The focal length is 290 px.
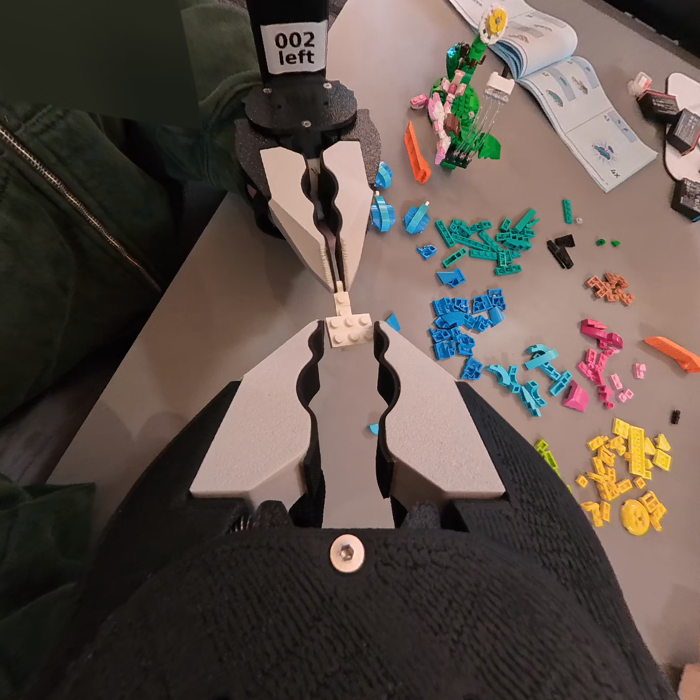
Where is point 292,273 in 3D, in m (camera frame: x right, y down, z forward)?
(-0.054, -0.073, 0.280)

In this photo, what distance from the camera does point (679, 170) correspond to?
16.50 inches

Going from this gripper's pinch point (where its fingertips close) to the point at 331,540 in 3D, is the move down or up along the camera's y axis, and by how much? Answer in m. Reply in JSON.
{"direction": "down", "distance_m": 0.047}

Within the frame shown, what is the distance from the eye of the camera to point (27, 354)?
232mm

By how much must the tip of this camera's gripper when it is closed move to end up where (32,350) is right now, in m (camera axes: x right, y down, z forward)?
(-0.255, 0.014, 0.083)

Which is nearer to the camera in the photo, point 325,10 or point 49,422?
point 325,10

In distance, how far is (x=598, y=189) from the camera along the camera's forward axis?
38.6cm

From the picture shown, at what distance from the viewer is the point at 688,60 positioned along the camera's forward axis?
1.620 ft

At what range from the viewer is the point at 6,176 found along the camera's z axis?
0.189 m

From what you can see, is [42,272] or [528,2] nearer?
[42,272]

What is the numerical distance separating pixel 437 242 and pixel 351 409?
0.202 m

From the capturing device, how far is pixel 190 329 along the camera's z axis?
250 millimetres

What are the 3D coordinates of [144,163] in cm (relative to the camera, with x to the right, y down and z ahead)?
(-20.3, -18.3, 28.9)

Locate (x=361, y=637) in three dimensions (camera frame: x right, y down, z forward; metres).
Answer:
(0.002, 0.040, 0.041)

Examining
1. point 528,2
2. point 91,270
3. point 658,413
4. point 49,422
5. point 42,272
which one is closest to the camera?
point 42,272

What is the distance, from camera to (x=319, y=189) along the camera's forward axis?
19.8cm

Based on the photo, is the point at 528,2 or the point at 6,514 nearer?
the point at 6,514

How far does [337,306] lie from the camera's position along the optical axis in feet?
0.517

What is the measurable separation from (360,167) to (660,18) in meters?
0.776

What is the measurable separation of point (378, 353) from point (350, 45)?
440 mm

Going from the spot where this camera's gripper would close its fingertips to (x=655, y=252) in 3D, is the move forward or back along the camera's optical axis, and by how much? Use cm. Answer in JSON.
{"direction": "forward", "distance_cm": 22.7}

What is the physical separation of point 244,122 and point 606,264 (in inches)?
16.51

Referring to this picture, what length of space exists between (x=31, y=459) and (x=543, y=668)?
41.8cm

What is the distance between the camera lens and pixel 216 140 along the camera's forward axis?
0.766ft

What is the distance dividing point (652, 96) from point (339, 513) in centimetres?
70.1

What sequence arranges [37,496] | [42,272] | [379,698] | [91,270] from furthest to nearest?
[91,270] > [42,272] > [37,496] > [379,698]

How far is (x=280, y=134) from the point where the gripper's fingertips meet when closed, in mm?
133
